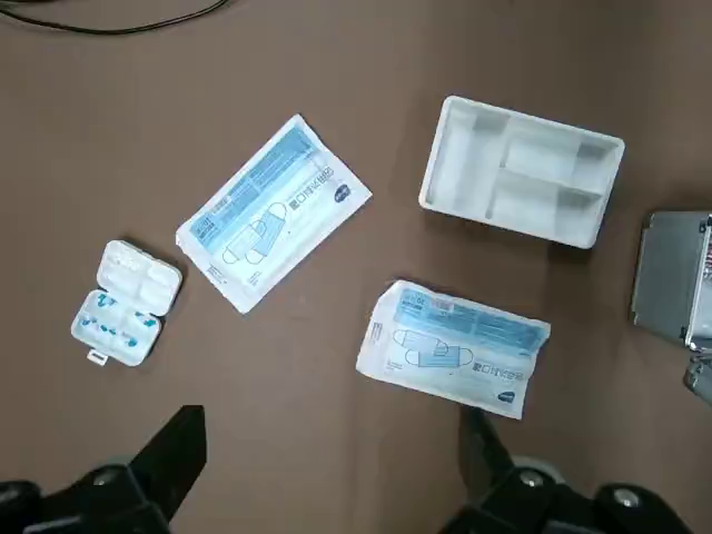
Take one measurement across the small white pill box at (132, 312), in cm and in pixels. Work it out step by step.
True size: about 10.8 cm
Endpoints: (90, 293), (160, 324)
Size in the image = sqrt((160 - 90)^2 + (324 - 293)^2) = 77 px
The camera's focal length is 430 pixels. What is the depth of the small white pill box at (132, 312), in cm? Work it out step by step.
Depth = focal length * true size / size in the image = 430 * 10.8 / 77 = 60.3 cm
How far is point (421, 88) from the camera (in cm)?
56.9
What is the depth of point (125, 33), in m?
0.571
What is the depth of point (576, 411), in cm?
61.5
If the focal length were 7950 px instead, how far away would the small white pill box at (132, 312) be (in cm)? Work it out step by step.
Depth = focal length * true size / size in the image = 7950 * 10.8 / 77 = 1115.1 cm
